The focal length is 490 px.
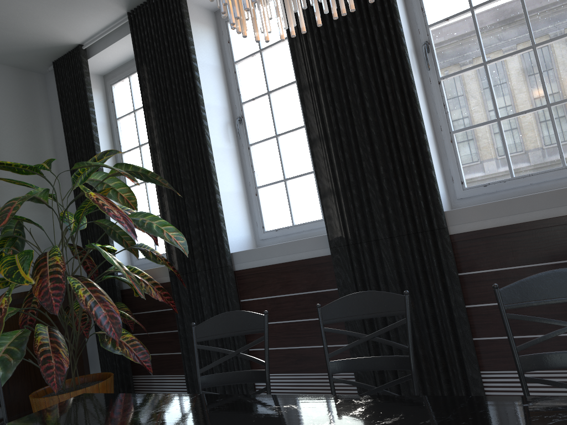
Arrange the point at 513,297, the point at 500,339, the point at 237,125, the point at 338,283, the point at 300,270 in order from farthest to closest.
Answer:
the point at 237,125, the point at 300,270, the point at 338,283, the point at 500,339, the point at 513,297

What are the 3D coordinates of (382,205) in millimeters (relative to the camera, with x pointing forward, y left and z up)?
(2823, -569, -73)

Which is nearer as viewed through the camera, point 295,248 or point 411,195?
point 411,195

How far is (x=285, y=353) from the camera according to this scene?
3.30 metres

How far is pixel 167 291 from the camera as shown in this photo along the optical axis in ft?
12.9

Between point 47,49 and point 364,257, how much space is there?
3.43 m

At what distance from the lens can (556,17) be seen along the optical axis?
2.69 meters

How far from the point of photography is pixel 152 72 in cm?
388

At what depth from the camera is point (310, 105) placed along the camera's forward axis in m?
3.10

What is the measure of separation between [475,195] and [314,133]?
104 centimetres

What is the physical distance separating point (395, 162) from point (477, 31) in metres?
0.94

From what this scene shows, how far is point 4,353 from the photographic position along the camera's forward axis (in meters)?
2.80

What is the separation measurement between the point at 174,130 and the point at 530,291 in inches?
111

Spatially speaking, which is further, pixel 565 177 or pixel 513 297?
pixel 565 177

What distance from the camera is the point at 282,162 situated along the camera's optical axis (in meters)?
3.71

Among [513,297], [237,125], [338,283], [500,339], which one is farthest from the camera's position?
[237,125]

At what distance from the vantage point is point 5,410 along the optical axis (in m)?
2.15

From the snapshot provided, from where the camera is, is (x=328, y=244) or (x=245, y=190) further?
(x=245, y=190)

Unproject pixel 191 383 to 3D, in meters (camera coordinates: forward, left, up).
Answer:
(3.67, 0.69, -1.43)

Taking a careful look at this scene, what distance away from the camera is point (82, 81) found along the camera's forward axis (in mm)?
4406

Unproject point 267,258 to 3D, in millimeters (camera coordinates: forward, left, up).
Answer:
(3378, 112, -450)

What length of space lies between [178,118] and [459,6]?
2.09 meters

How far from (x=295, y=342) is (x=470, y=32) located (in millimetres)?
2241
